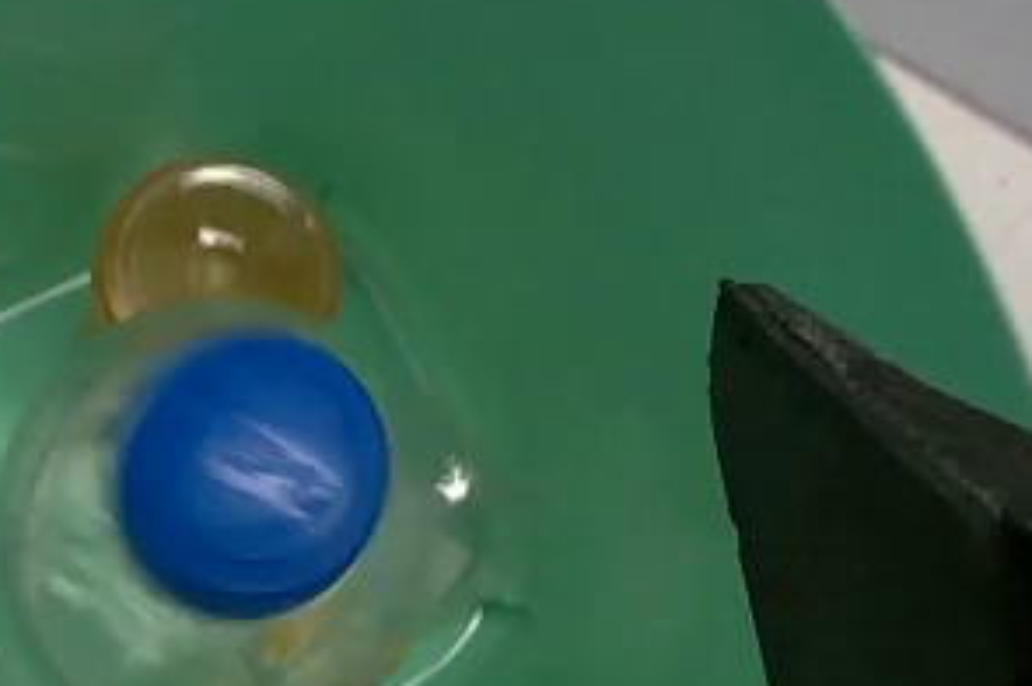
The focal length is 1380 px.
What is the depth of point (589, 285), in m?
0.35
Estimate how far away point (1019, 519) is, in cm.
8.1
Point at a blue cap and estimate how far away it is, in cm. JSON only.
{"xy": [253, 460], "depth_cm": 28.3}
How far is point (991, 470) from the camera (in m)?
0.09
